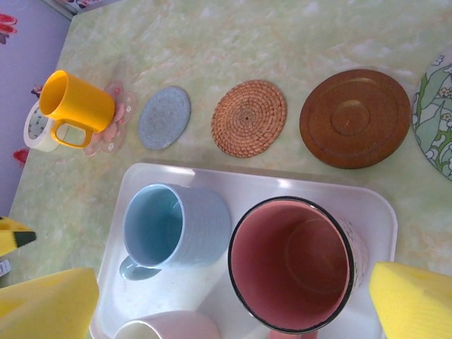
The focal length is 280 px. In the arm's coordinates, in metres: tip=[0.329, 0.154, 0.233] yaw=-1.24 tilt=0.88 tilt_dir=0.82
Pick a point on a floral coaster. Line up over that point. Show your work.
Floral coaster: at (438, 114)
Spot straight below the gripper: (341, 263)
Gap right in the picture ≈ 0.105 m
Gap up in the picture ≈ 0.133 m
Picture right, in the arm's axes = (cos(yaw), sin(yaw)) = (cos(-1.24), sin(-1.24)) = (0.325, -0.946)
Picture up, in the arm's axes = (-sin(yaw), cos(yaw)) = (0.946, 0.325)
Move = gap right * picture right + gap up * picture up = 0.105 * (0.325, -0.946) + 0.133 * (0.946, 0.325) = (0.160, -0.056) m
Target = tip + move = (0.329, 0.154) + (0.160, -0.056) = (0.489, 0.098) m
Distance to move = sqrt(0.160^2 + (-0.056)^2) = 0.170 m
Lined up before moving (within 0.02 m)? 0.170 >= 0.02, so no
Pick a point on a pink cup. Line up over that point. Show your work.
Pink cup: at (293, 265)
Spot straight below the gripper: (341, 263)
Gap right in the picture ≈ -0.047 m
Gap up in the picture ≈ -0.001 m
Picture right, in the arm's axes = (cos(yaw), sin(yaw)) = (cos(-1.24), sin(-1.24)) = (0.325, -0.946)
Picture up, in the arm's axes = (-sin(yaw), cos(yaw)) = (0.946, 0.325)
Move = gap right * picture right + gap up * picture up = -0.047 * (0.325, -0.946) + (-0.001) * (0.946, 0.325) = (-0.016, 0.044) m
Target = tip + move = (0.329, 0.154) + (-0.016, 0.044) = (0.313, 0.198) m
Distance to move = sqrt((-0.016)^2 + 0.044^2) = 0.047 m
Lined up before moving (within 0.02 m)? 0.047 >= 0.02, so no
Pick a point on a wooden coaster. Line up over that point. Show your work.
Wooden coaster: at (354, 117)
Spot straight below the gripper: (341, 263)
Gap right in the picture ≈ 0.035 m
Gap up in the picture ≈ 0.147 m
Picture right, in the arm's axes = (cos(yaw), sin(yaw)) = (cos(-1.24), sin(-1.24)) = (0.325, -0.946)
Picture up, in the arm's axes = (-sin(yaw), cos(yaw)) = (0.946, 0.325)
Move = gap right * picture right + gap up * picture up = 0.035 * (0.325, -0.946) + 0.147 * (0.946, 0.325) = (0.150, 0.015) m
Target = tip + move = (0.329, 0.154) + (0.150, 0.015) = (0.479, 0.169) m
Distance to move = sqrt(0.150^2 + 0.015^2) = 0.151 m
Lined up before moving (within 0.02 m)? 0.151 >= 0.02, so no
